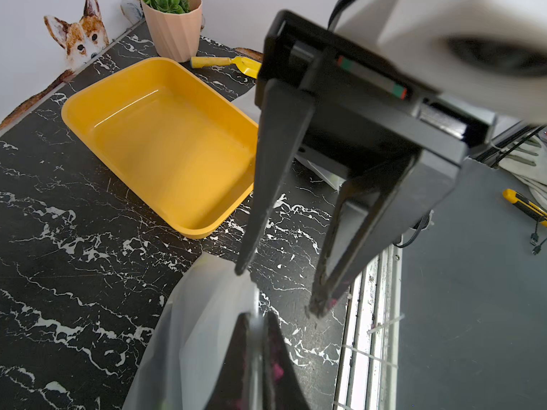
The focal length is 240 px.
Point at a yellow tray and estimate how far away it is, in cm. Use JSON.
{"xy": [161, 128], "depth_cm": 50.9}
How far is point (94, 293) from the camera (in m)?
0.359
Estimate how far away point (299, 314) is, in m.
0.399
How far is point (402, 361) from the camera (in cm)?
39.3
